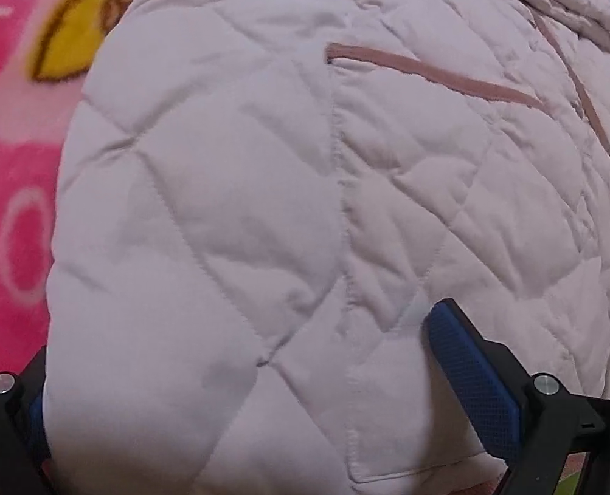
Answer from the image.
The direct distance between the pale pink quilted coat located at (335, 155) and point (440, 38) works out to 11cm.
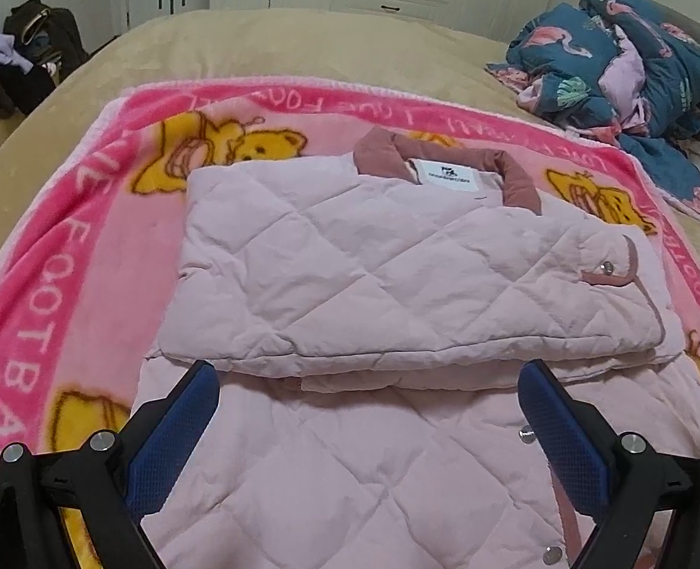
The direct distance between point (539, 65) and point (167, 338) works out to 101cm.
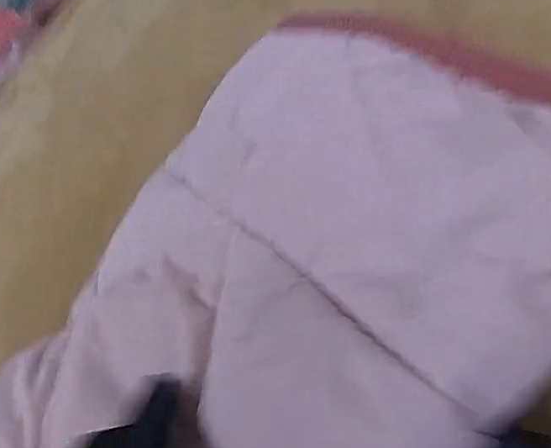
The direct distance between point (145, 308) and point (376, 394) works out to 7cm.
